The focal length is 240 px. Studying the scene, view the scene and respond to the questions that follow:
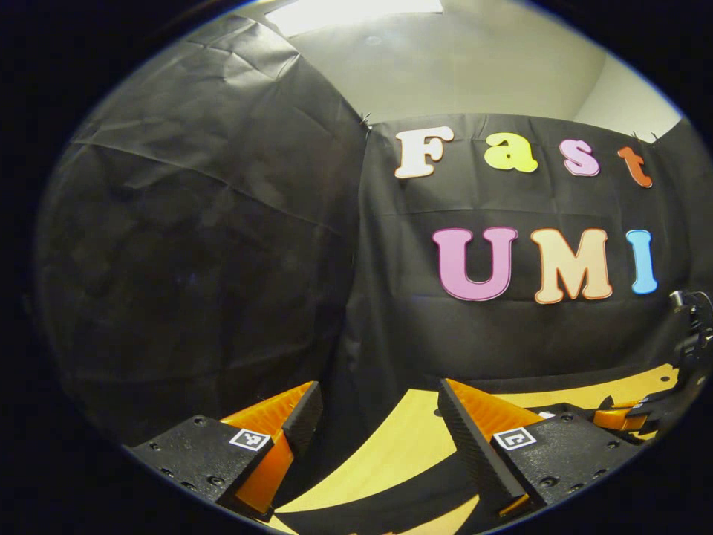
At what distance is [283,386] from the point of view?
47.9 centimetres

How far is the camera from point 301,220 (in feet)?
1.999

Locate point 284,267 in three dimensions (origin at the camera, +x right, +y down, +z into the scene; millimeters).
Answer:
(-172, 1, 546)

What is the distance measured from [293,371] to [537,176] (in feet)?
3.723

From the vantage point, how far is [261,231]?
47.1 centimetres

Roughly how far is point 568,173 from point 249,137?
111.1 centimetres

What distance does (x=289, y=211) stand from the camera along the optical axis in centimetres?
56.0

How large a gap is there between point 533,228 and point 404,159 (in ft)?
2.118

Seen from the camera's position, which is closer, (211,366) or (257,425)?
(257,425)

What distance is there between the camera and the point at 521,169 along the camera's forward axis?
0.697m

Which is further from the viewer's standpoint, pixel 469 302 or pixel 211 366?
pixel 469 302

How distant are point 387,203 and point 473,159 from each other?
437mm

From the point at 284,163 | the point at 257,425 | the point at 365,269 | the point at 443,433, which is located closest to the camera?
the point at 257,425

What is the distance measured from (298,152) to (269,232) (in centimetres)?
28.9

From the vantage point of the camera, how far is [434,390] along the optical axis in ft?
2.492

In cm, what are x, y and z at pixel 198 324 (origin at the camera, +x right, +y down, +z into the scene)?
(-26.2, 10.3, 31.4)

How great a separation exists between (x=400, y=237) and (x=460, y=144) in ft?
1.821

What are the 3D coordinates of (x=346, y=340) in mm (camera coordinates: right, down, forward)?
(-44, 323, 880)

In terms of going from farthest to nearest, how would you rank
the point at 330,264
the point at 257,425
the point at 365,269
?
the point at 365,269 → the point at 330,264 → the point at 257,425

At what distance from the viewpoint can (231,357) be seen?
1.187 ft

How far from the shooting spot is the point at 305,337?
608 mm

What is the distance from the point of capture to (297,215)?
0.592m

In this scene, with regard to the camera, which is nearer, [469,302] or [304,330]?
[304,330]
